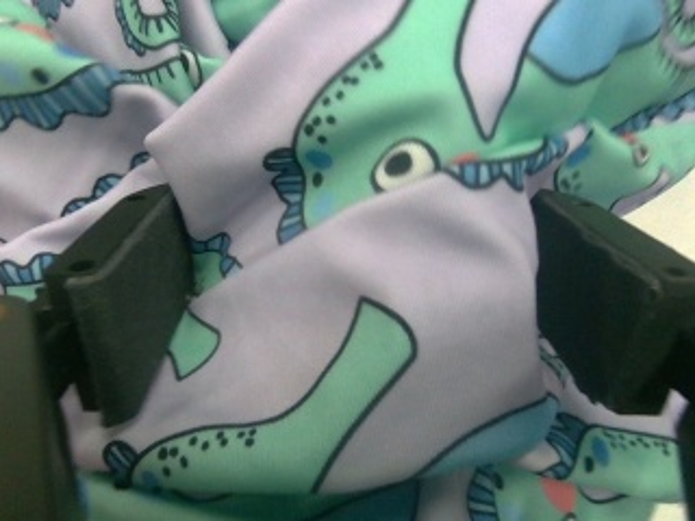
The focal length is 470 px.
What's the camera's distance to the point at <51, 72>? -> approximately 8.3 cm
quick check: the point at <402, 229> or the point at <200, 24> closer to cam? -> the point at <402, 229>
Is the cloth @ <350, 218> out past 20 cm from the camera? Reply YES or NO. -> NO
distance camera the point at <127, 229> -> approximately 6.9 cm
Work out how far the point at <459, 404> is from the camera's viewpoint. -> approximately 6.3 cm
